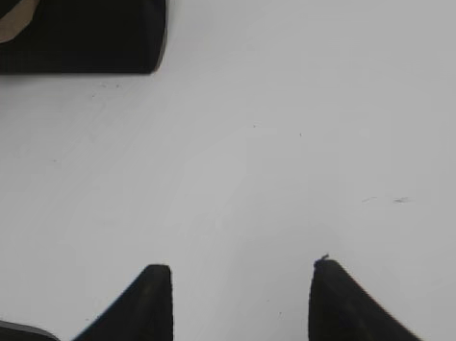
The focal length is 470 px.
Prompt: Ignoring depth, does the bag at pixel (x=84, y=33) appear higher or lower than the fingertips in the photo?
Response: higher

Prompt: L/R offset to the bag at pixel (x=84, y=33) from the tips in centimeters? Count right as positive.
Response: -13.4

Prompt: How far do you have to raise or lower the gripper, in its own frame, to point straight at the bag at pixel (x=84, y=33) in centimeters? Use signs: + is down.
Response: -3.6

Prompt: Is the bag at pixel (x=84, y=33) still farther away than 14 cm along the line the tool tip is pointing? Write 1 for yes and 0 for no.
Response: 1

